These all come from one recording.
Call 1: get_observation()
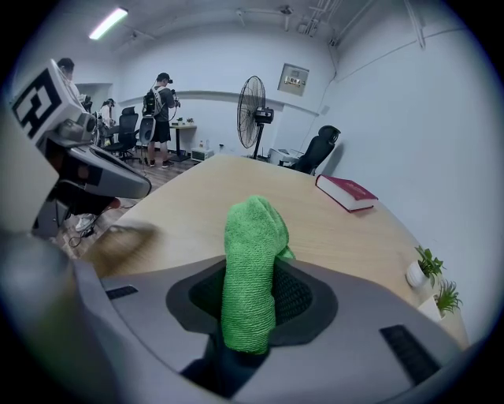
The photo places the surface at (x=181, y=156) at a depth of 2.4 meters.
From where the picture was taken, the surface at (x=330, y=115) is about 1.5 meters away.
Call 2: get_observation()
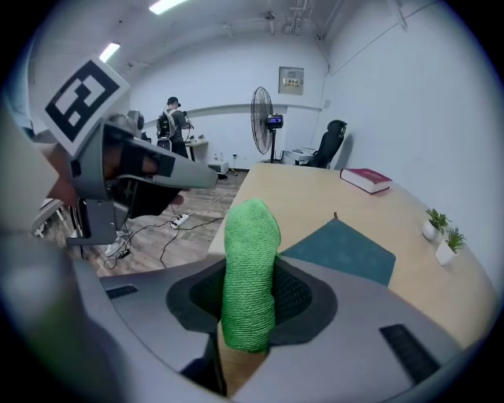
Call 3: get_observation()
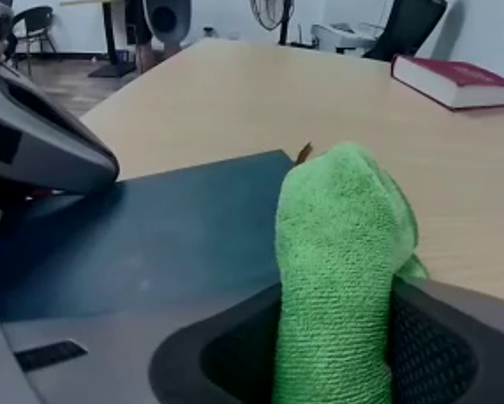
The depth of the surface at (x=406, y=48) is 1.1 meters.
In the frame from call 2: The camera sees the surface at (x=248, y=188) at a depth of 0.4 meters.
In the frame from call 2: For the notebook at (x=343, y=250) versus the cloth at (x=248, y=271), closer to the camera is the cloth.
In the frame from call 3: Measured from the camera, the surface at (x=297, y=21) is 2.1 meters away.
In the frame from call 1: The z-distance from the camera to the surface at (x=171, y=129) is 2.3 meters.
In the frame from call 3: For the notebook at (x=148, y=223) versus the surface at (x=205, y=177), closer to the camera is the notebook at (x=148, y=223).
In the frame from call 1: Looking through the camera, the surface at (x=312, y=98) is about 1.6 meters away.
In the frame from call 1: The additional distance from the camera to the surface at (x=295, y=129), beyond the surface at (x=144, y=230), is 1.8 meters.
